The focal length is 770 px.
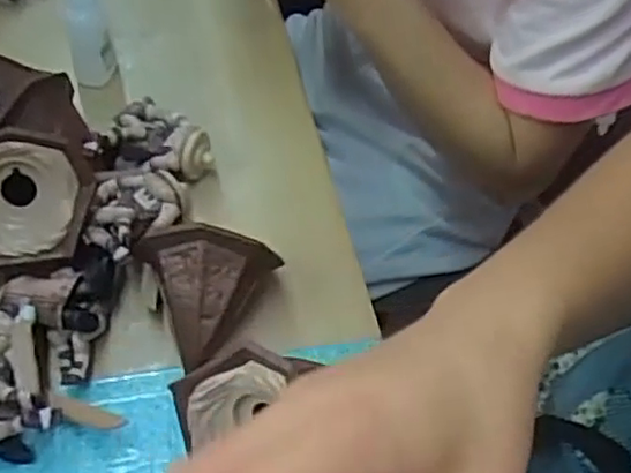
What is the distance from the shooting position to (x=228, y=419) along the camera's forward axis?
31.2 centimetres

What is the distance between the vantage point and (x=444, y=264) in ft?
2.306

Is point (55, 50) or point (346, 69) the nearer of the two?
point (55, 50)

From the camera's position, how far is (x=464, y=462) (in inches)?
8.90

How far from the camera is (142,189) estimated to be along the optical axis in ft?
1.300

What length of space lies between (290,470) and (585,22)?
0.334 m

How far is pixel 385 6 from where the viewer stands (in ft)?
1.627

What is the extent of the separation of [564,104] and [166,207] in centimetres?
25.0

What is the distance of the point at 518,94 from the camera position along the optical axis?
47.7 cm

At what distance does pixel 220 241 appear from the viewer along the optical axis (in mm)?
342

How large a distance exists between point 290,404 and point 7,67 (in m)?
0.303

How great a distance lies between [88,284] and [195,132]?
10.8cm

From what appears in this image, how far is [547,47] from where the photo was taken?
454 mm

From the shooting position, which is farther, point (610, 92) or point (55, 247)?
point (610, 92)

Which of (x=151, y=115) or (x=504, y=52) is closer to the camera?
(x=151, y=115)

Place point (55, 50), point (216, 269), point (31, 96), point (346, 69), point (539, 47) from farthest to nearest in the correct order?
point (346, 69) > point (55, 50) > point (539, 47) > point (31, 96) > point (216, 269)

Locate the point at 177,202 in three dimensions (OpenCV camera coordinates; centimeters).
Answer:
(-7.1, -1.8, 39.7)

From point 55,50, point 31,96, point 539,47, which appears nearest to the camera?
point 31,96

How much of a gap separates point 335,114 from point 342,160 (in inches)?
3.00

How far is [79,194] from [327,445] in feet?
0.671

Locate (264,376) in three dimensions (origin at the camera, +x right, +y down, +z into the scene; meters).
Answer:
(-0.019, 0.054, 0.295)

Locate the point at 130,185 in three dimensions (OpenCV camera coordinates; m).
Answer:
(-0.096, -0.027, 0.404)

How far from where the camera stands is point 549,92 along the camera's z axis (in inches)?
18.37
